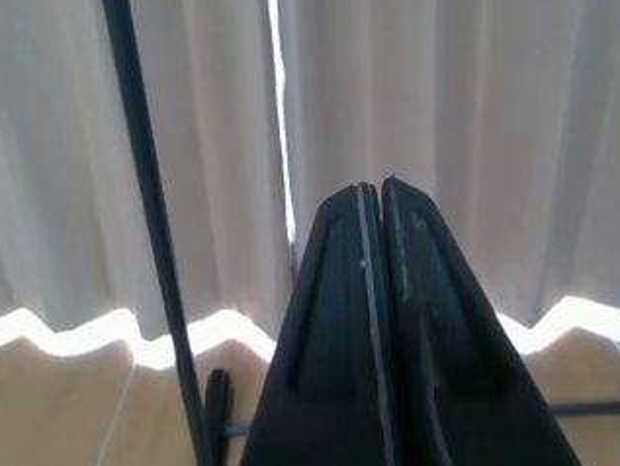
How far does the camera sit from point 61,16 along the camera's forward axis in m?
0.85

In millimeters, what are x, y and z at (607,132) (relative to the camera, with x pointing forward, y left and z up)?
(927, -437, 148)

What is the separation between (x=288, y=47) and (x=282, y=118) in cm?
10.5

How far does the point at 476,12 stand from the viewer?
0.84 m

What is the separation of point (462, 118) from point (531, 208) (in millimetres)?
189

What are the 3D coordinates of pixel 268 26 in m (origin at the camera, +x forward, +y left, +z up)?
(0.843, 0.053, 0.270)

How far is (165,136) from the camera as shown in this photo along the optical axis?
957 mm

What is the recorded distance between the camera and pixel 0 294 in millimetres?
1182

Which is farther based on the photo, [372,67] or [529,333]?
[529,333]

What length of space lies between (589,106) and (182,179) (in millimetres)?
611

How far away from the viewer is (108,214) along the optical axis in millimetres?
1040

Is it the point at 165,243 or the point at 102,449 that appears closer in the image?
the point at 165,243

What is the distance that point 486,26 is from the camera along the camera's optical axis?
853mm

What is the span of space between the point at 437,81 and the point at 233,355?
587 millimetres

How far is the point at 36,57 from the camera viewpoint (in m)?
0.90

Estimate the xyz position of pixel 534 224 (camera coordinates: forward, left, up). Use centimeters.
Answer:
(100.1, -35.5, 1.4)

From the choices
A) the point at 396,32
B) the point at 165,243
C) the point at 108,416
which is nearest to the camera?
the point at 165,243

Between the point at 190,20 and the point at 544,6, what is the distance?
468mm

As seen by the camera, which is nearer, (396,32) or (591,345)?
(396,32)

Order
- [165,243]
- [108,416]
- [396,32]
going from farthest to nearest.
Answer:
[108,416] > [396,32] > [165,243]

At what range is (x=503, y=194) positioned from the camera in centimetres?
99.6

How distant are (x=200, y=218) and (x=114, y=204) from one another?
13.6 centimetres

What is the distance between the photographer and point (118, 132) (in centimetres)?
93.3
